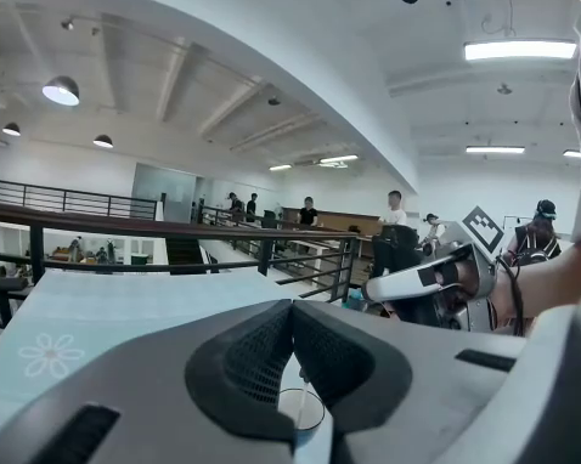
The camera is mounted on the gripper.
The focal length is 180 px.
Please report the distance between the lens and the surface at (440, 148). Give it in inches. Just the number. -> 147.3
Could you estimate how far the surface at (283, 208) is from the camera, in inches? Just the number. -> 262.9
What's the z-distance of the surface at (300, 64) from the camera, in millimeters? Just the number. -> 1134
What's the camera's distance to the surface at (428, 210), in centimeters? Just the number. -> 428.7
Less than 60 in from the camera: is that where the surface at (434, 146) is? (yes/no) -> No
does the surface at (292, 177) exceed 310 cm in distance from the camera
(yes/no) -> Yes
